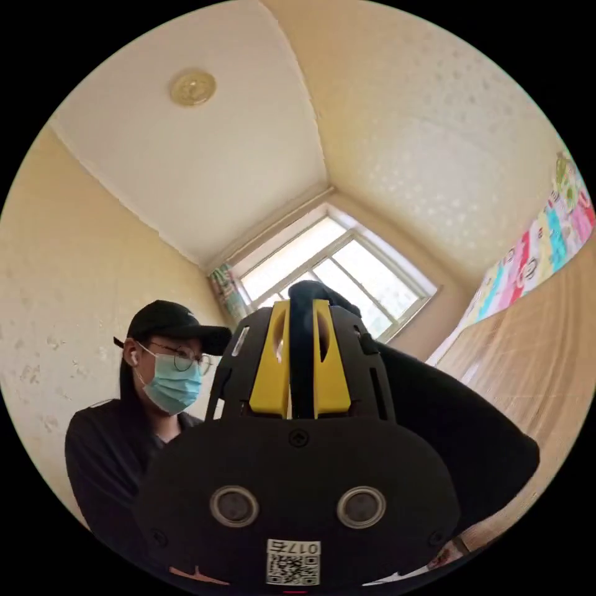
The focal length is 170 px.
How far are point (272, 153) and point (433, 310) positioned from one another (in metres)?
2.571

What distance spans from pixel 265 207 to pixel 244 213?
31.8 cm

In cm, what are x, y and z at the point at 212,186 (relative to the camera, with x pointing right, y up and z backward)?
(-103.1, 139.3, -164.9)

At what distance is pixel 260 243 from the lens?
234.9 centimetres

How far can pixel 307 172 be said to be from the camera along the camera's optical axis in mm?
2079

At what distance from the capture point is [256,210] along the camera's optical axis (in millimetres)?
2204

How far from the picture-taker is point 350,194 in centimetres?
217.9

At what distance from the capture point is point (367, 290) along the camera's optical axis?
1983 mm

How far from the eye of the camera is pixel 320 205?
2337mm

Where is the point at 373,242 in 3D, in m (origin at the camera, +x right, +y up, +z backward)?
(0.980, 0.806, -2.085)

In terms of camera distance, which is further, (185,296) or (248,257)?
(248,257)

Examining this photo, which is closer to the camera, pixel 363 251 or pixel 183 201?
pixel 183 201

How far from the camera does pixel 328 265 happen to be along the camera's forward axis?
2257 mm

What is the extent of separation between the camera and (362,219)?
2081 millimetres

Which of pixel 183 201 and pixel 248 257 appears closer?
pixel 183 201

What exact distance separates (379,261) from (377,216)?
2.038ft

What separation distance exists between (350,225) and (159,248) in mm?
2472

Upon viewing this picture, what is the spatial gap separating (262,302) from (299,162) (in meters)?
1.999

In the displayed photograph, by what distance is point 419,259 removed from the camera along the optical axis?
5.503ft

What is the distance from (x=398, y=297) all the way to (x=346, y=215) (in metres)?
1.297

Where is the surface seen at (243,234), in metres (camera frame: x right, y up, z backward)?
(-0.827, 1.022, -2.399)
